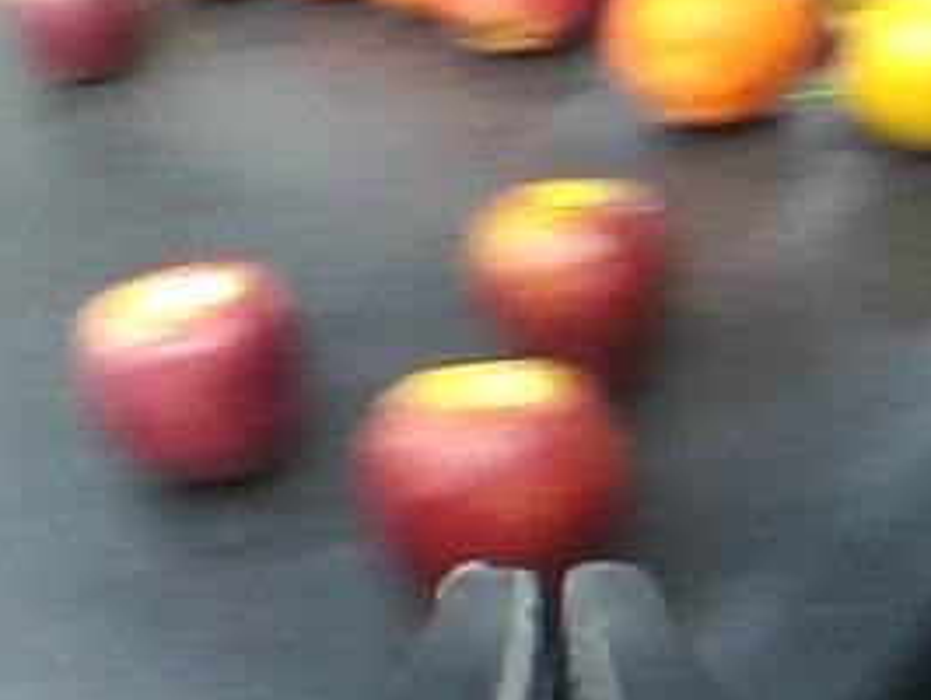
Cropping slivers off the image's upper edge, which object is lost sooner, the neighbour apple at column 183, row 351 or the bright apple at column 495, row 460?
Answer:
the neighbour apple
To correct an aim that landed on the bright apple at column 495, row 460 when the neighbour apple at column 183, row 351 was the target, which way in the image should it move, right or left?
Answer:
left
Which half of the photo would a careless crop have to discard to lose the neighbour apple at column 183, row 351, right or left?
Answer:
left
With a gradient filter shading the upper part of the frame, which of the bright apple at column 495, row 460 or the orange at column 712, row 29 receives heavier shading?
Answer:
the orange
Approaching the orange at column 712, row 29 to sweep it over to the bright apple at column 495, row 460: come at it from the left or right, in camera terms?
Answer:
right
